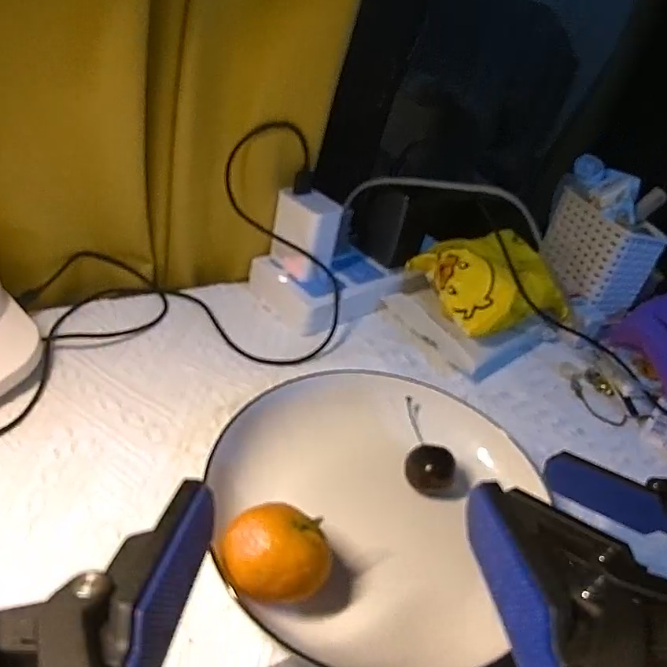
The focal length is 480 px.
Which side of the smaller orange fruit at (276, 551) is the inner side, facing the dark fruit at (429, 466), in the image, left or right? -> Right
Viewing this image upside down (turned, not mirrored), which side of the dark fruit at (429, 466) is the smaller orange fruit at (276, 551) on, left or right? -> Right
